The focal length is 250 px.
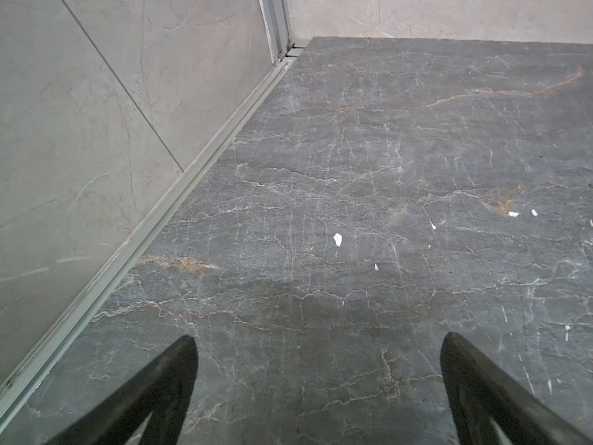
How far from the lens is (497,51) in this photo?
0.280m

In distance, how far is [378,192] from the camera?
20.1cm

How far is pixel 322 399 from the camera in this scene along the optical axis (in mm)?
136

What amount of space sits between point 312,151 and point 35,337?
29.0 centimetres

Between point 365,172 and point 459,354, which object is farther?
point 365,172

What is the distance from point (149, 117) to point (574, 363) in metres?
0.388

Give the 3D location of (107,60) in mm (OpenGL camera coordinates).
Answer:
(-170, 137, -237)

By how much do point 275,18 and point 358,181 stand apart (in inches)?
14.12

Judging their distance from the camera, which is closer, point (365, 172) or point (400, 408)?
point (400, 408)

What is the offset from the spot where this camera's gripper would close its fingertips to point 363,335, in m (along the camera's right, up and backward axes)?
(0.032, -0.016, -0.052)

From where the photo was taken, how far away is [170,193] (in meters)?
0.325

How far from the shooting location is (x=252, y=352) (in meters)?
0.157

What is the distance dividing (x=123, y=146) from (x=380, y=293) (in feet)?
0.912

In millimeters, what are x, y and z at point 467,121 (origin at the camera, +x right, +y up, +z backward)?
(168, 92, -225)

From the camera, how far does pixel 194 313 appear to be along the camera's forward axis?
178 millimetres

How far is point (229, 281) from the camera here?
18.6cm

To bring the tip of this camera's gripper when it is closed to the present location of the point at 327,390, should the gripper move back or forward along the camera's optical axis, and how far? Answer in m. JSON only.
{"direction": "forward", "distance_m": 0.042}

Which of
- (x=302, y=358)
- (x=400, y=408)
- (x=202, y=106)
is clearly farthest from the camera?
(x=202, y=106)

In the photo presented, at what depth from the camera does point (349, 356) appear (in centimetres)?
14.4

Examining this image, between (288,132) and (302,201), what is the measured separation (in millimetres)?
92

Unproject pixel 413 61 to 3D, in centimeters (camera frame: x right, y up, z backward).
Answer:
(15.2, 19.4, -30.0)

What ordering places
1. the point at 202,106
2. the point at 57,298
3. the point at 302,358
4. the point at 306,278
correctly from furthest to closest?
1. the point at 202,106
2. the point at 57,298
3. the point at 306,278
4. the point at 302,358

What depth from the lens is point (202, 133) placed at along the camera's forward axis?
1.146 ft

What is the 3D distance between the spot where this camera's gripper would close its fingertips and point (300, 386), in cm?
6.0

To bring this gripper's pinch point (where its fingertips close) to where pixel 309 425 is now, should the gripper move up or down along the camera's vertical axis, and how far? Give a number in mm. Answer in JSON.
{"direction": "down", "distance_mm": 50}

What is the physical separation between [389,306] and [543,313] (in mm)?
87
